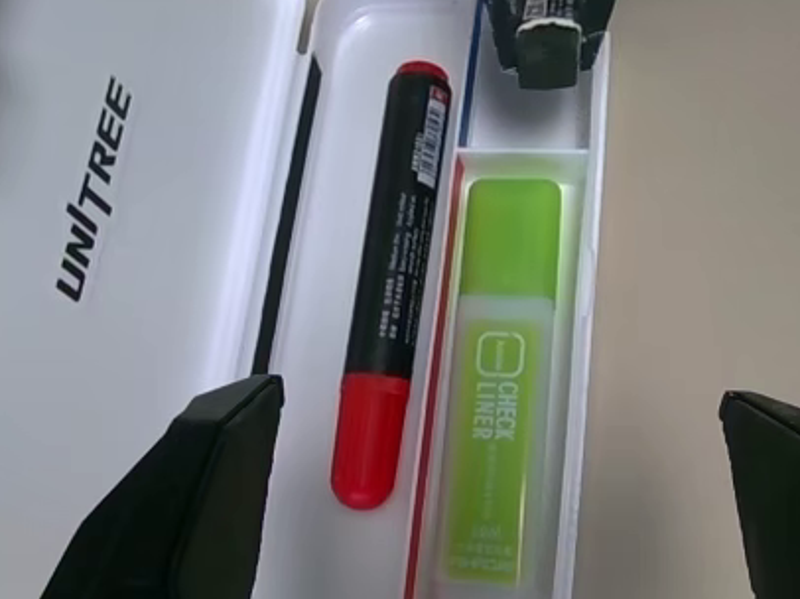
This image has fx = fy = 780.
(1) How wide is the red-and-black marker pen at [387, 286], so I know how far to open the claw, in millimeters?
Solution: About 16 mm
